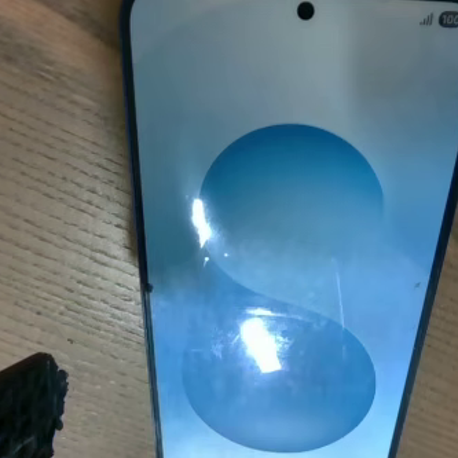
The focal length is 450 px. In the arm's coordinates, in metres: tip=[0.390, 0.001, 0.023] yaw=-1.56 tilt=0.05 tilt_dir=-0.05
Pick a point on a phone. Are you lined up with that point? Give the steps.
Phone: at (306, 83)
Spot straight below the gripper: (276, 315)
Offset right in the picture ~ 0.006 m
Offset up in the picture ~ 0.059 m
Picture right, in the arm's axes = (cos(yaw), sin(yaw)) = (cos(-1.56), sin(-1.56)) = (0.011, -1.000)
Picture up, in the arm's axes = (-sin(yaw), cos(yaw)) = (1.000, 0.011)
Move = offset right * picture right + offset up * picture up = 0.006 * (0.011, -1.000) + 0.059 * (1.000, 0.011) = (0.059, -0.005) m
Goal = tip + move = (0.390, 0.001) + (0.059, -0.005) = (0.449, -0.004) m
Length of the move = sqrt(0.059**2 + (-0.005)**2) = 0.059 m
Lined up (within 0.02 m)? 0.059 >= 0.02, so no
